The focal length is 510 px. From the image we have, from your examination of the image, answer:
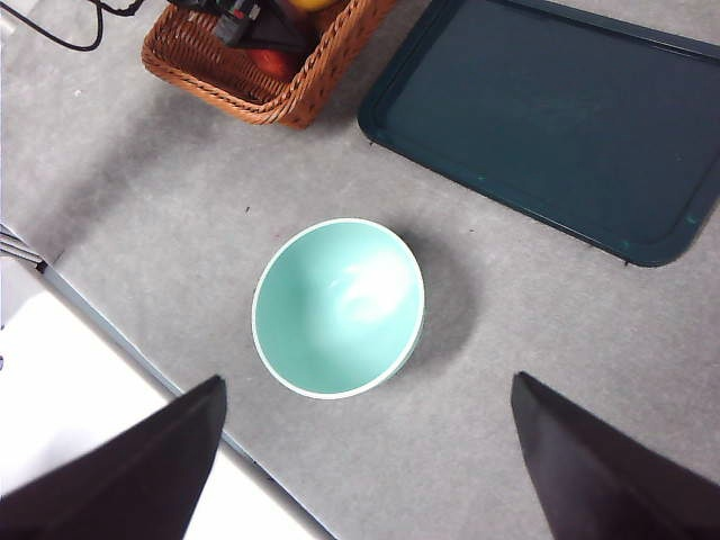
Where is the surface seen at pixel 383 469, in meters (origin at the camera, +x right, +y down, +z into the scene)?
(0.009, 0.134, 0.338)

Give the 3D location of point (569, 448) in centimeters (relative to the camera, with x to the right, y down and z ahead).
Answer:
(3.6, 3.3, 9.3)

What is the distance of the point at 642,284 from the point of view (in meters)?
0.32

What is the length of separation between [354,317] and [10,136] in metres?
0.49

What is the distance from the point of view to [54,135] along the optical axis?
56.0 cm

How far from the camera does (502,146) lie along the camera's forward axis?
0.38 meters

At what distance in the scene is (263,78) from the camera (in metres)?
0.48

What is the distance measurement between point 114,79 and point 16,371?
0.32 m

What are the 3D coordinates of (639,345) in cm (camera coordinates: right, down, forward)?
(16.6, 4.8, 31.3)

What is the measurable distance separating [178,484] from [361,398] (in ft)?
0.88

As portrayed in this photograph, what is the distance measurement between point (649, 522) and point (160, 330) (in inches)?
16.55

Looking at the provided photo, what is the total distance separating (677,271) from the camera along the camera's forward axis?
0.32 metres

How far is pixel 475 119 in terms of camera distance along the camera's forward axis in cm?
39.6

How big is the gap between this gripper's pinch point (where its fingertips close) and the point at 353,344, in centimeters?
24.9

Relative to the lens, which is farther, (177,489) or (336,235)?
(336,235)

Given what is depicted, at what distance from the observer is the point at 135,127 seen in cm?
52.1

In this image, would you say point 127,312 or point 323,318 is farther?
point 127,312

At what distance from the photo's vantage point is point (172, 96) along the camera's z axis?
51.9 centimetres

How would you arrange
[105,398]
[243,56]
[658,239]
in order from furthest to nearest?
[243,56] → [105,398] → [658,239]

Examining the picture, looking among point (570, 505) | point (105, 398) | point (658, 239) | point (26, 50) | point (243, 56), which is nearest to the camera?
point (570, 505)

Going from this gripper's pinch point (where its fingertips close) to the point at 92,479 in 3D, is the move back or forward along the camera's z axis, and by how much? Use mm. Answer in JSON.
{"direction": "back", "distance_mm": 45}

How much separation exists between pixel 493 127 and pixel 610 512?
0.34 m

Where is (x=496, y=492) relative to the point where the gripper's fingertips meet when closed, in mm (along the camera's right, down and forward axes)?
(77, 108, 189)

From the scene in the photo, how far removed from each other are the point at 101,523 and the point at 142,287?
411mm

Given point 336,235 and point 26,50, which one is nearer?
point 336,235

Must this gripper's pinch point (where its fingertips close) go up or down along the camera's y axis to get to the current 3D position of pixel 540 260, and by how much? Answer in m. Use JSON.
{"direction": "up", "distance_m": 0.035}

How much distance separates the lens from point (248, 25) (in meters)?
0.40
